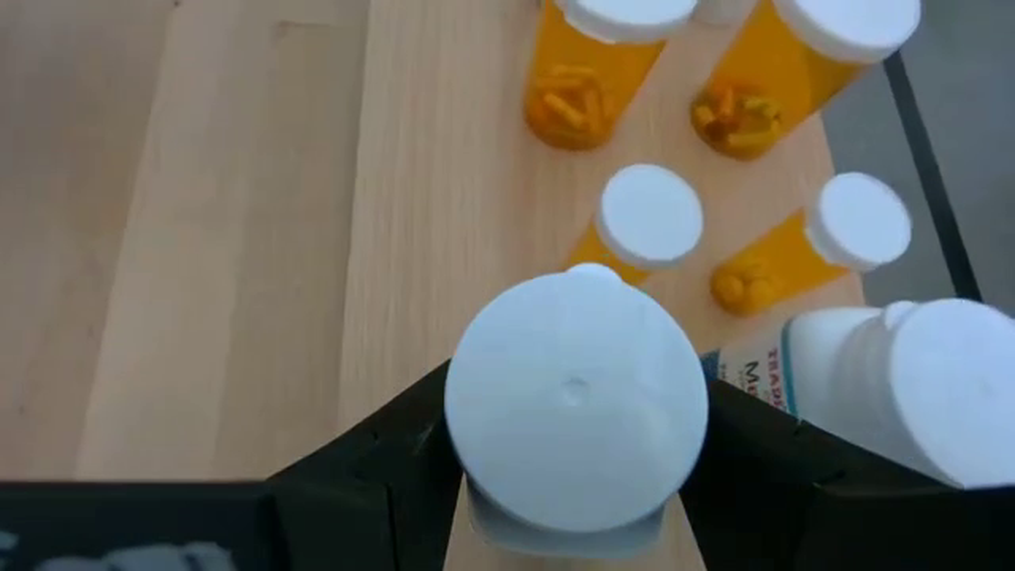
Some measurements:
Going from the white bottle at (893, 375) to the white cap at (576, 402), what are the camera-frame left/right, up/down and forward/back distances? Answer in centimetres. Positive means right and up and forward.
[-6.5, 0.0, -2.1]
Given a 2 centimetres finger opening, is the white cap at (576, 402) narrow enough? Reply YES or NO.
NO.
